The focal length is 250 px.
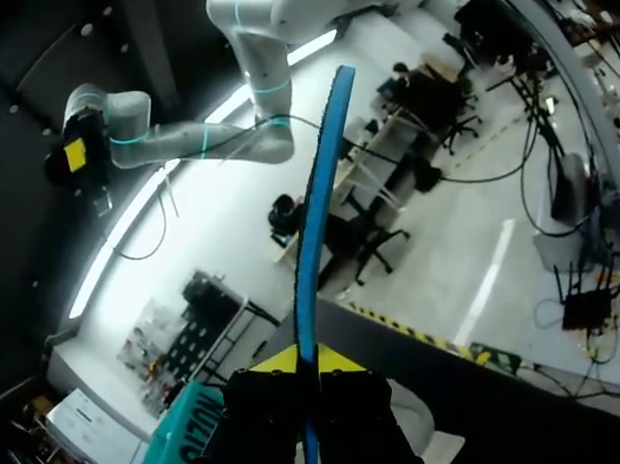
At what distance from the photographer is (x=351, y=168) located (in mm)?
2866

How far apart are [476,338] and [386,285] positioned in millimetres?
1051

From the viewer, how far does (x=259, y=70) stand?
1.405 feet

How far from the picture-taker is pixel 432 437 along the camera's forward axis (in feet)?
0.412

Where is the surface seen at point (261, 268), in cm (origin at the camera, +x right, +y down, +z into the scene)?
(-58.8, 44.0, 296.7)

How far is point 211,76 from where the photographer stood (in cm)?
278.9

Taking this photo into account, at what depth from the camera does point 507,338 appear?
696 millimetres

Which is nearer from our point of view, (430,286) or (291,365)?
(291,365)

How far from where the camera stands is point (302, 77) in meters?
3.477

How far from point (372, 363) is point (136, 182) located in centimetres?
321.4

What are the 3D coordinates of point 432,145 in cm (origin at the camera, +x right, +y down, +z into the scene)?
(176.4, -127.7, 315.4)

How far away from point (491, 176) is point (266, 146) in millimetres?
1808

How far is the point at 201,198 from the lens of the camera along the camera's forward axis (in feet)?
9.627

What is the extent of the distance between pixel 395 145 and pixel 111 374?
5.543 metres

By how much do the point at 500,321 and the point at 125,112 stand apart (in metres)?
1.421

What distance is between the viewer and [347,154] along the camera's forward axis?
3.143 metres

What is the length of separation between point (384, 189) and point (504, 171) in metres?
1.586

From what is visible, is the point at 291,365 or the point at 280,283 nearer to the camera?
the point at 291,365

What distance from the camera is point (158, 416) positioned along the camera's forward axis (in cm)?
225.5

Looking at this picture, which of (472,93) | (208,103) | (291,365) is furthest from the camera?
(472,93)

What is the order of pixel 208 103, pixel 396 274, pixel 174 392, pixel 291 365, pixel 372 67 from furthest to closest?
pixel 372 67
pixel 208 103
pixel 174 392
pixel 396 274
pixel 291 365

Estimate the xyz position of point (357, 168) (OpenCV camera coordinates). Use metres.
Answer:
(0.603, -0.824, 3.099)

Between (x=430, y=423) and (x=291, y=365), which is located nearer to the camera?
(x=291, y=365)
